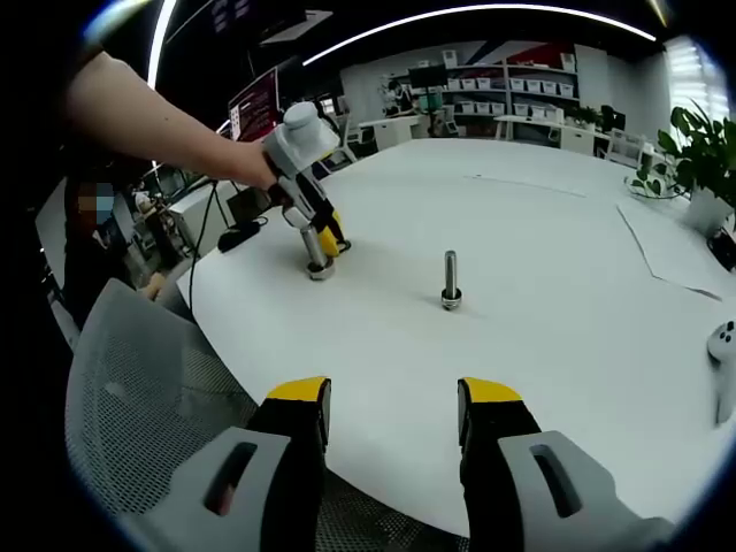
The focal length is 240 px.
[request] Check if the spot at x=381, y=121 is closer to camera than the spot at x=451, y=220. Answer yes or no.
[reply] No.
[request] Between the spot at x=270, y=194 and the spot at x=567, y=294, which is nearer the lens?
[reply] Looking at the spot at x=567, y=294 and the spot at x=270, y=194, the camera sits closer to the spot at x=567, y=294.
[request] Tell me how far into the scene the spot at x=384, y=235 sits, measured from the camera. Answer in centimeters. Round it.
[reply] From the viewpoint of this photo, the spot at x=384, y=235 is 36 cm away.
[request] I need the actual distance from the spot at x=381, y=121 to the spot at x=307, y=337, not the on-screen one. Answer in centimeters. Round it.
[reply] The distance from the spot at x=381, y=121 to the spot at x=307, y=337 is 373 cm.
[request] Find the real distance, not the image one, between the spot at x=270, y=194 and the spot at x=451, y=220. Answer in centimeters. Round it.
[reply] The segment joining the spot at x=270, y=194 and the spot at x=451, y=220 has a length of 27 cm.
